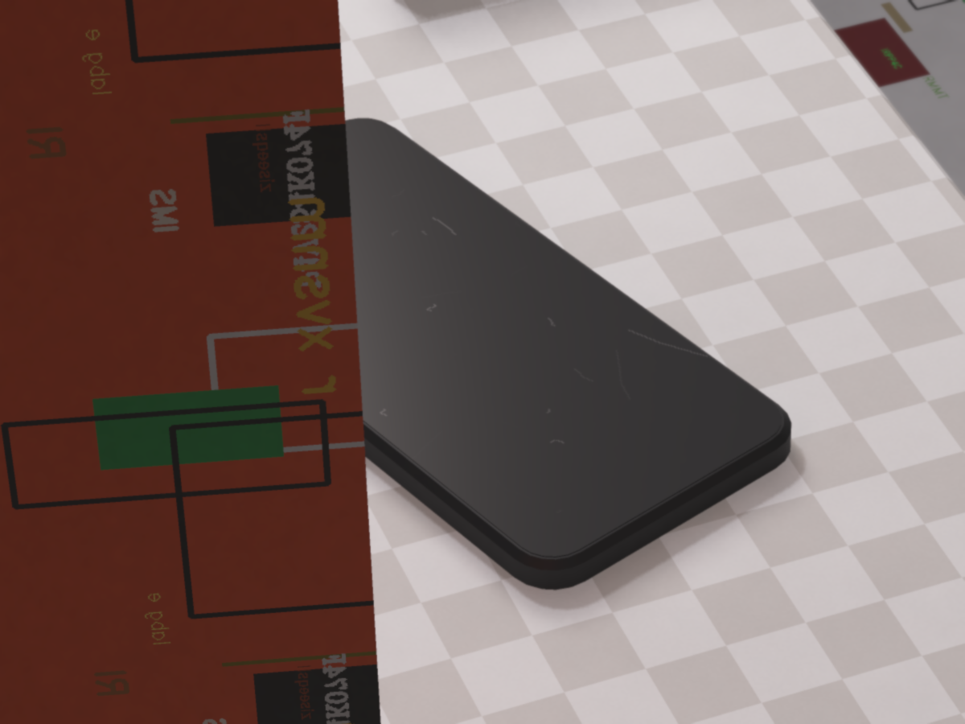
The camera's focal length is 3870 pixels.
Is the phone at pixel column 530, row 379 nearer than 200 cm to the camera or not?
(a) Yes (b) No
a
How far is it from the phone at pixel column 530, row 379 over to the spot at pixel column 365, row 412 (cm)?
3 cm
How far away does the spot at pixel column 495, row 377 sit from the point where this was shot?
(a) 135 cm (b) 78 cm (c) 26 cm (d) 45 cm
b
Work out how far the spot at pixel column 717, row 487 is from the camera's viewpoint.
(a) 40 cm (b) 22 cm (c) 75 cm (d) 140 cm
c
